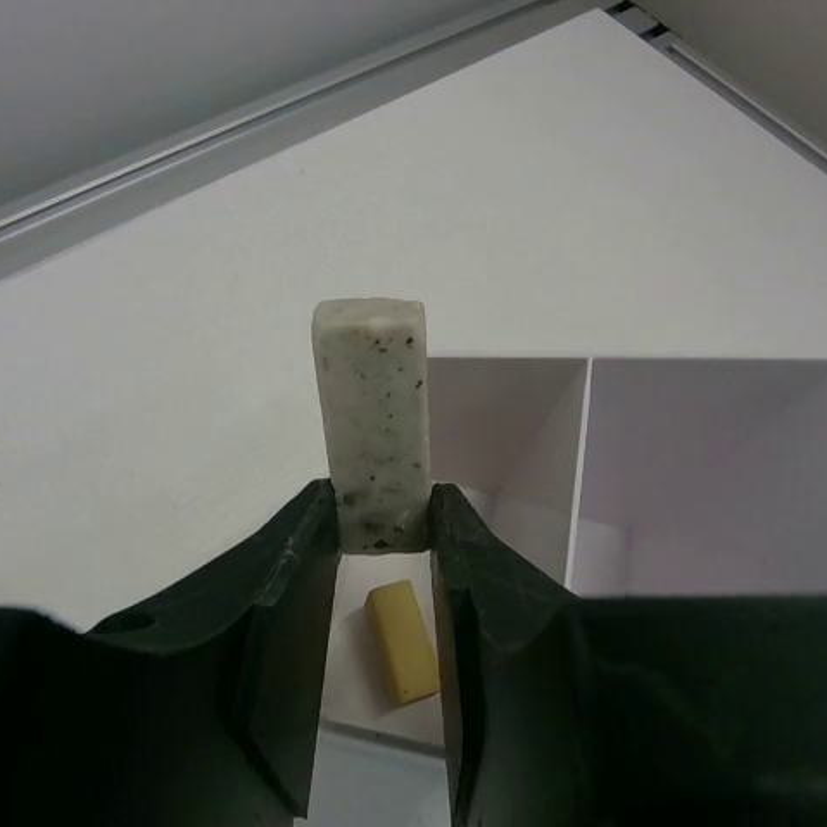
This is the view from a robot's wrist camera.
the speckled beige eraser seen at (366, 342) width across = 1.9 cm.
